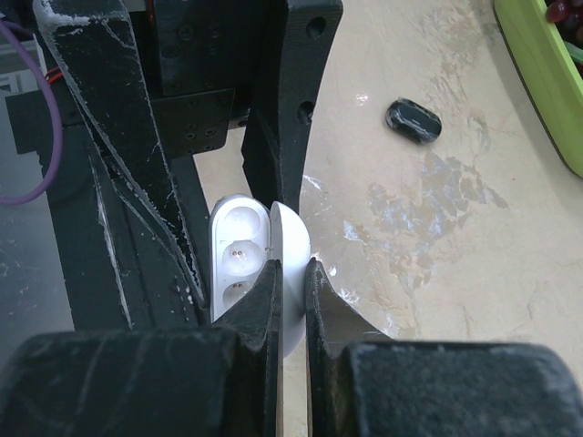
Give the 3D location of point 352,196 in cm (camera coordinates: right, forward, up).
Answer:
(6.1, 40.4, 3.1)

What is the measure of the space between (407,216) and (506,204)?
127 millimetres

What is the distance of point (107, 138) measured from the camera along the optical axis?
0.377 feet

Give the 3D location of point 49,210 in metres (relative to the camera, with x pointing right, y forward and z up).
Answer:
(-0.249, 0.355, 0.013)

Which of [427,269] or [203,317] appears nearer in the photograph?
[203,317]

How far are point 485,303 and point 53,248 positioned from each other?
45.9 cm

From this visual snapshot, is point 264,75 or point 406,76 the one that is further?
point 406,76

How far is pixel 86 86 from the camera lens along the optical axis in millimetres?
102

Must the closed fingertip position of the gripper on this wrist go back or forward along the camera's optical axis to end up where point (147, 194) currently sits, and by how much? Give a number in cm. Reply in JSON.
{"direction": "back", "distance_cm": 2.0}

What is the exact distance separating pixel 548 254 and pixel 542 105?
0.184m

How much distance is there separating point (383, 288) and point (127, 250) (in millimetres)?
269

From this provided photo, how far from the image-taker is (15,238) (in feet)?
1.135

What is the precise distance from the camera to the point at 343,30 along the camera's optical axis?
1.460 ft

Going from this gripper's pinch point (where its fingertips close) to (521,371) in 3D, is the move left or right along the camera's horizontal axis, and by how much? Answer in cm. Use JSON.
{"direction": "right", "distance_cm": 2.1}

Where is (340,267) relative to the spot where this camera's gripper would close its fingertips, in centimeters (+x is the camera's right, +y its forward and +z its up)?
(4.6, 23.8, -2.9)

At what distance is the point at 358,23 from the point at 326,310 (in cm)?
45.9

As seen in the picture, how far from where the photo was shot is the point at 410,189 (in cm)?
41.4

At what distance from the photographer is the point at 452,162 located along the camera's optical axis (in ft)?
1.404

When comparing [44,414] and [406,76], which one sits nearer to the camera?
[44,414]

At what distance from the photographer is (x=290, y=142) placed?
0.147 m

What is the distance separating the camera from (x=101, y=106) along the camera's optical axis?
0.108 meters

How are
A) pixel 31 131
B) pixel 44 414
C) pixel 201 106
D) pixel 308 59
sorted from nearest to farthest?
pixel 44 414
pixel 308 59
pixel 201 106
pixel 31 131

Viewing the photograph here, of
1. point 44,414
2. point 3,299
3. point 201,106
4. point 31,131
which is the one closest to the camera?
point 44,414

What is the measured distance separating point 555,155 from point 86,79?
1.704 ft

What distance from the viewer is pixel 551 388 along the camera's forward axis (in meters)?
0.030

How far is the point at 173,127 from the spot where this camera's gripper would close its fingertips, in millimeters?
83

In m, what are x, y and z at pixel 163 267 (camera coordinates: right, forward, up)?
(-0.136, 0.360, -0.044)
